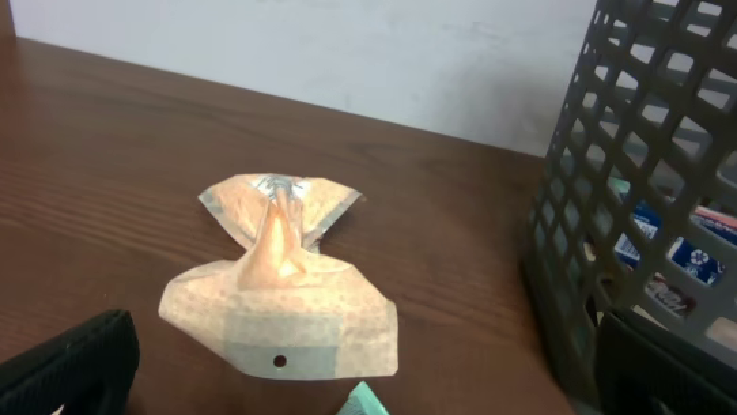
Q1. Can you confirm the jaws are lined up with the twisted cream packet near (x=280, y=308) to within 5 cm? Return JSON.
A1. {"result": false}

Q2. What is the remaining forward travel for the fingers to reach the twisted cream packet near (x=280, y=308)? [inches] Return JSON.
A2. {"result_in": 5.1}

